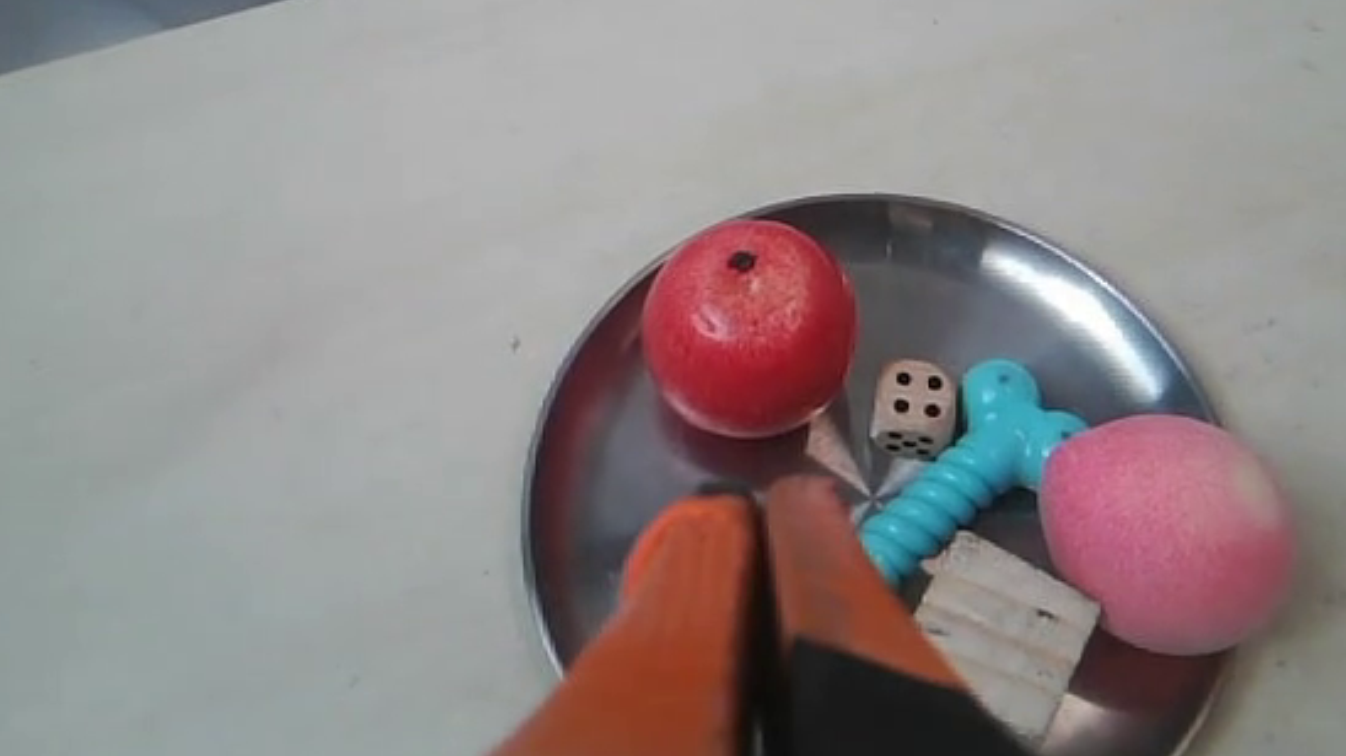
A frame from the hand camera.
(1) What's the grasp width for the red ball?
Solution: 7.9 centimeters
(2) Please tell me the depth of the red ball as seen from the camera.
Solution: 42.6 centimeters
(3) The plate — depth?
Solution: 50.2 centimeters
